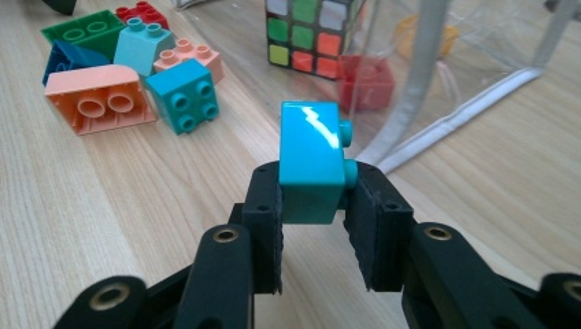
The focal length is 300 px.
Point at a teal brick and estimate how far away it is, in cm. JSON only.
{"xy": [310, 161], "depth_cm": 7.8}
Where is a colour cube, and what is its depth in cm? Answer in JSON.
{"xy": [311, 34], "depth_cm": 19.5}
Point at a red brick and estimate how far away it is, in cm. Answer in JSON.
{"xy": [367, 82], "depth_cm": 18.2}
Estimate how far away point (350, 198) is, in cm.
9.2
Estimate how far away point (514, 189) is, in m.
0.164
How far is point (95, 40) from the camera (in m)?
0.203
